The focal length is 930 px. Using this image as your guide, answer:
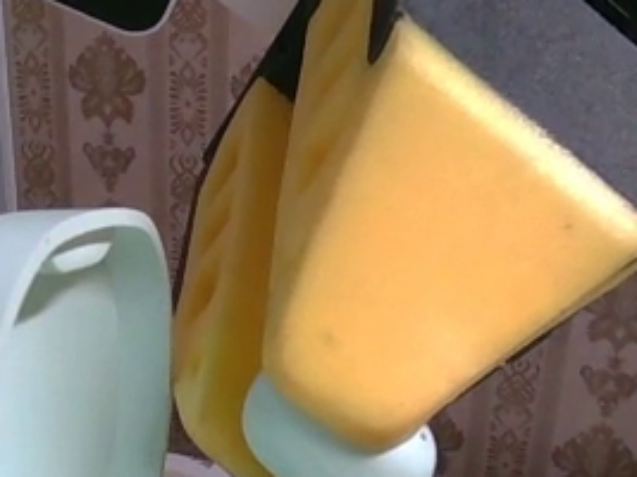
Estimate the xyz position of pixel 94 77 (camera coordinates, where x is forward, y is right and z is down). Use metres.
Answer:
(0.770, -0.182, -0.129)

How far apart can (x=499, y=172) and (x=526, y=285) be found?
1.1 centimetres

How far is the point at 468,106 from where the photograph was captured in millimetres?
90

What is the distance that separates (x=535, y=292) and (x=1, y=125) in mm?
764

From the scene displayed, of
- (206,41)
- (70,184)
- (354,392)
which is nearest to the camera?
(354,392)

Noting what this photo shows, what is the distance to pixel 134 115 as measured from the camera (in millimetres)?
770

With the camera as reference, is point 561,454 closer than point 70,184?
Yes

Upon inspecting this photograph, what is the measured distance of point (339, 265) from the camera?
3.50 inches

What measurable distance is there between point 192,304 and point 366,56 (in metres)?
0.043

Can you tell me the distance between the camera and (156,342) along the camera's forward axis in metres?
0.108

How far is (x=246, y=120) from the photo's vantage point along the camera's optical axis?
0.459 ft

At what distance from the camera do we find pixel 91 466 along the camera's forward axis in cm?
9.9

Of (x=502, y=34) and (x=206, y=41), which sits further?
(x=206, y=41)

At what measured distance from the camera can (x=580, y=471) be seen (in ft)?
2.424

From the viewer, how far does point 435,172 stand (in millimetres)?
90

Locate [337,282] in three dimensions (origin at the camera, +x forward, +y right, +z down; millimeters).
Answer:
(89, 2, 4)

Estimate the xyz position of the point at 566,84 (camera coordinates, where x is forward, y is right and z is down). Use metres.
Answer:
(0.100, 0.026, -0.016)

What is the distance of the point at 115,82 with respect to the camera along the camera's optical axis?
767 mm

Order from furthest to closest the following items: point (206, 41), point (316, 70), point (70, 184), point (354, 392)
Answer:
1. point (70, 184)
2. point (206, 41)
3. point (316, 70)
4. point (354, 392)

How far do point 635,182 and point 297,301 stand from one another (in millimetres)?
36

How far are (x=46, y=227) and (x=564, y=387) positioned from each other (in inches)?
27.54

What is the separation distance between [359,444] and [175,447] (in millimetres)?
756
